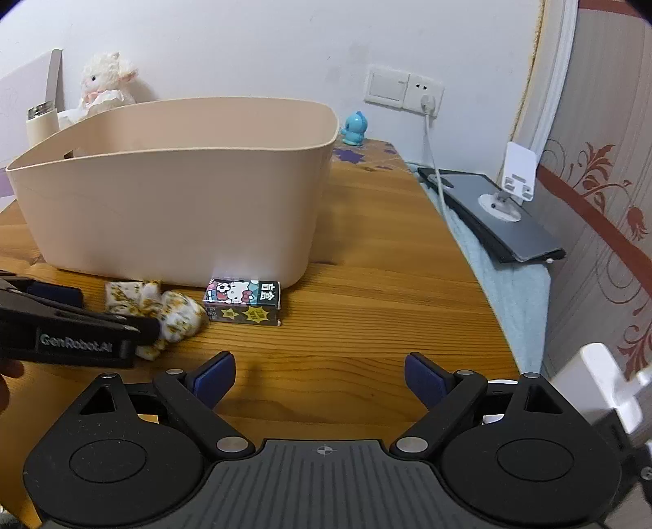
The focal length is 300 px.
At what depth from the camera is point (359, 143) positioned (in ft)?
1.854

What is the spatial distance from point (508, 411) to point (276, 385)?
0.459ft

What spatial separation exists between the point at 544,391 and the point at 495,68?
0.750 metres

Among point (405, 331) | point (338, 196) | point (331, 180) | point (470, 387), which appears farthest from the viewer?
point (331, 180)

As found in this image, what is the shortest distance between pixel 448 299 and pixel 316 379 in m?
0.144

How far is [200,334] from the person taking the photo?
0.195 metres

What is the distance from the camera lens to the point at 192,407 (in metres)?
0.069

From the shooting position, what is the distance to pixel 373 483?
0.150 ft

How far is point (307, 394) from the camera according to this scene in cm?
17.5

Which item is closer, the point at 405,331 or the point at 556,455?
the point at 556,455

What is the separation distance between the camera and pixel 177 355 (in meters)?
0.180

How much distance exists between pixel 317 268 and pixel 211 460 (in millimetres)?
216

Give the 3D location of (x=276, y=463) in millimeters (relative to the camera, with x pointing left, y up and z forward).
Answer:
(10, -35, 51)

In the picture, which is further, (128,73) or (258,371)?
(128,73)

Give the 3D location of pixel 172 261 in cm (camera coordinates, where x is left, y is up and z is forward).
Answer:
(10.8, 1.6, 19.4)

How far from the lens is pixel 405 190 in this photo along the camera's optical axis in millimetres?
425

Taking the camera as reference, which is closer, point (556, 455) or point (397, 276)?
point (556, 455)

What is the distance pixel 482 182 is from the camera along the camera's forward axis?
612 millimetres

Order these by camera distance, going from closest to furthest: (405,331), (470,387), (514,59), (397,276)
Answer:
(470,387) < (405,331) < (397,276) < (514,59)

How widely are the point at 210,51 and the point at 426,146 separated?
1.770 ft

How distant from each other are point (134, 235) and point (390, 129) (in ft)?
1.999

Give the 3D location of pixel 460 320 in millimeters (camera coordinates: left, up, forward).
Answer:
(-114, -30, 239)

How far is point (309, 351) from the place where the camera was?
199 millimetres
